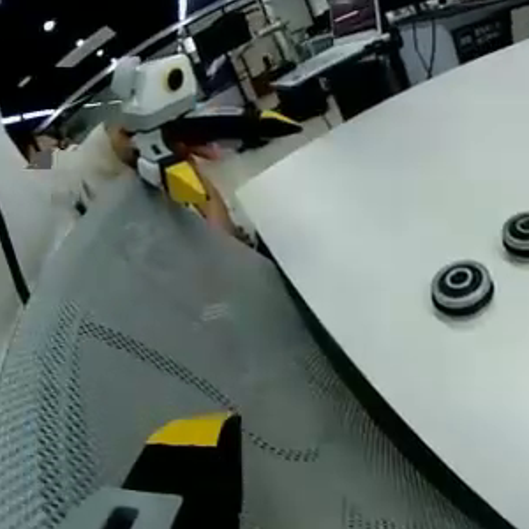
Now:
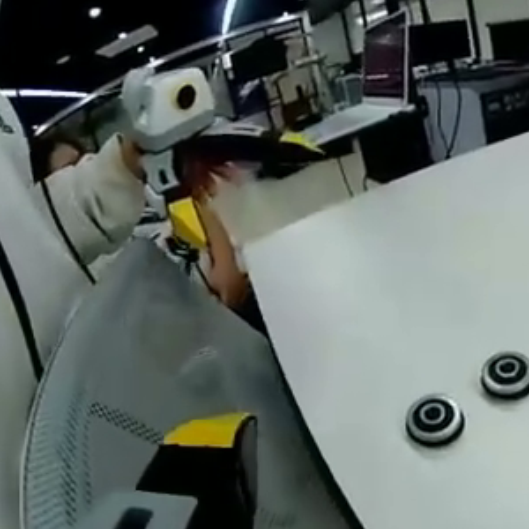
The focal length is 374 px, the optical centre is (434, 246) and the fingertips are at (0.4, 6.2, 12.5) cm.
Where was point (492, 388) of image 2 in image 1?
[515, 246]
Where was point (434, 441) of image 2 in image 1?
[462, 308]
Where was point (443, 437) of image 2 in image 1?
[471, 302]
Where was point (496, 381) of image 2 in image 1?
[518, 238]
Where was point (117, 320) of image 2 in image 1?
[111, 246]
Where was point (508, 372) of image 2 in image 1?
out of view
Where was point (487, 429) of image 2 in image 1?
[514, 290]
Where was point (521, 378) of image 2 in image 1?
out of view
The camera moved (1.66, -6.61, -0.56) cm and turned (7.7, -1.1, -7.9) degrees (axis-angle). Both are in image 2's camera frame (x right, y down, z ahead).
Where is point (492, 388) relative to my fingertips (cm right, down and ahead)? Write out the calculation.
Match in image 1: (515, 246)
Lens distortion: too large to triangulate
Depth ≈ 27.6 cm
Right of the camera ≈ 4.5 cm
Down from the camera ≈ 11.2 cm
From the fingertips = (right, down, depth) - fingertips = (4.5, 11.2, 27.6) - (0.4, 6.2, 12.5) = (4.1, 5.0, 15.1) cm
Between the fingers? no
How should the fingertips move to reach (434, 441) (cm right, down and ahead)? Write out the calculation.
Match in image 1: (462, 308)
Lens distortion: too large to triangulate
Depth ≈ 24.7 cm
Right of the camera ≈ 0.0 cm
Down from the camera ≈ 14.3 cm
From the fingertips = (right, down, depth) - fingertips = (0.0, 14.3, 24.7) - (0.4, 6.2, 12.5) = (-0.4, 8.1, 12.2) cm
Between the fingers? no
